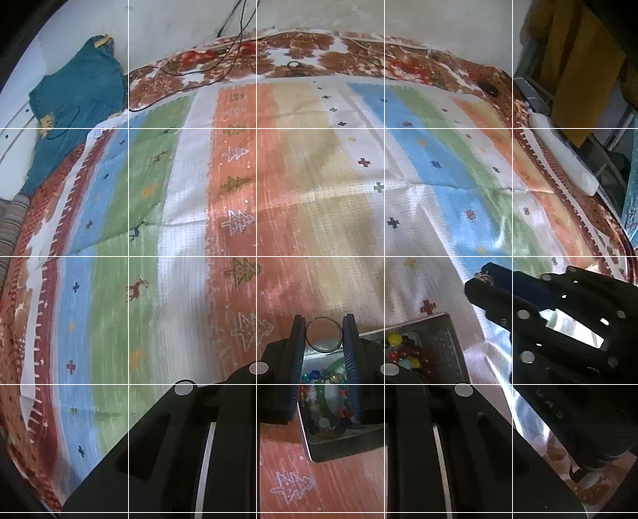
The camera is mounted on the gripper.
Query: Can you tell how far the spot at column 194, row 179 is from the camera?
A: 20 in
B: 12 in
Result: B
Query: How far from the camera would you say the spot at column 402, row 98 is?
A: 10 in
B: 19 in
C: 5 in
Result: B
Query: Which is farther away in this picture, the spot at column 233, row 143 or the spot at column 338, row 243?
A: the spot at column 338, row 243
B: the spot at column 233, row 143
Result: B
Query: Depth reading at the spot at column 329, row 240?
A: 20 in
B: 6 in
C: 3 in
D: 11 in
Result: D
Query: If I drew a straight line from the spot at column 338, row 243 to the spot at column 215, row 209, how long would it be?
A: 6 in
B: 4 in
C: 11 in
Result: A
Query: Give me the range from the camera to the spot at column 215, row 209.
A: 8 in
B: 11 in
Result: B
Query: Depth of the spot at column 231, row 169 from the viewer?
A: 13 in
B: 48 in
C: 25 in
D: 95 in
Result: A
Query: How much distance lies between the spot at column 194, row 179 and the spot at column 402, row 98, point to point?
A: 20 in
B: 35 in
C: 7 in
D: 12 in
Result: A
